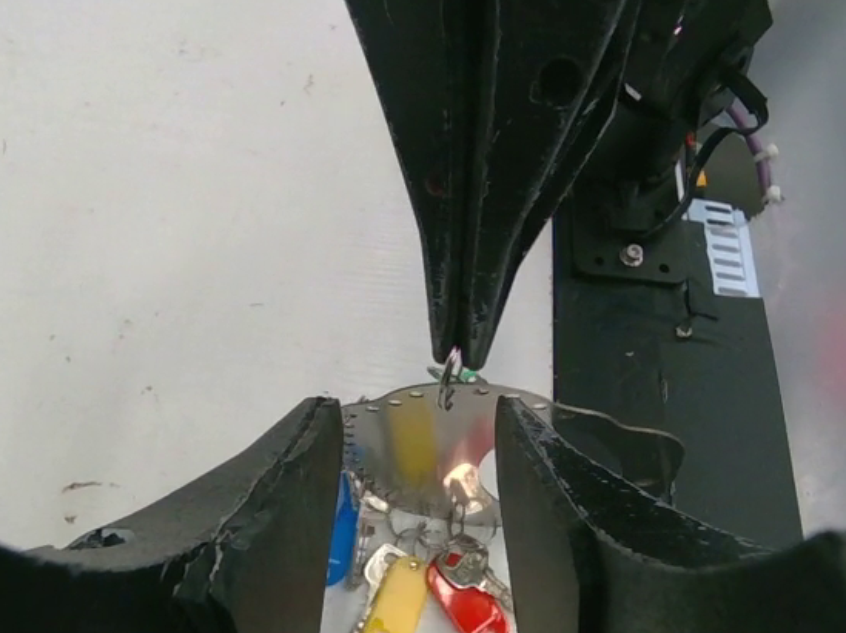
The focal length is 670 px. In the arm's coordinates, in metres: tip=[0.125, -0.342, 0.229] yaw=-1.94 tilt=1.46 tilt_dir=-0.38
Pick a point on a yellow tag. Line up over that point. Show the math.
Yellow tag: pixel (402, 592)
Where the gripper would land: (387, 597)
Gap right in the image ~ 0.007 m
Gap up in the image ~ 0.002 m
Image right, in the arm's axes = (cos(yaw), sin(yaw)) = (cos(-1.94), sin(-1.94)) = (-0.361, -0.933)
Image up, in the arm's axes = (-sin(yaw), cos(yaw)) = (0.933, -0.361)
Move = gap right * image right + gap up * image up = 0.007 * (-0.361, -0.933) + 0.002 * (0.933, -0.361) = (-0.001, -0.007) m
Target = tip + move = (0.125, -0.342) + (-0.001, -0.007) = (0.124, -0.349) m
Length of the move = sqrt((-0.001)**2 + (-0.007)**2) = 0.007 m
Lined up before moving (within 0.02 m)? 0.007 < 0.02, so yes
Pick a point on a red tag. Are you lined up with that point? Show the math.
Red tag: pixel (475, 615)
Where the gripper would land: (387, 597)
Gap right in the image ~ 0.041 m
Gap up in the image ~ -0.008 m
Image right, in the arm's axes = (cos(yaw), sin(yaw)) = (cos(-1.94), sin(-1.94)) = (-0.361, -0.933)
Image up, in the arm's axes = (-sin(yaw), cos(yaw)) = (0.933, -0.361)
Move = gap right * image right + gap up * image up = 0.041 * (-0.361, -0.933) + (-0.008) * (0.933, -0.361) = (-0.022, -0.035) m
Target = tip + move = (0.125, -0.342) + (-0.022, -0.035) = (0.103, -0.377) m
Length of the move = sqrt((-0.022)**2 + (-0.035)**2) = 0.041 m
Lined up (within 0.02 m)? 0.041 >= 0.02, so no
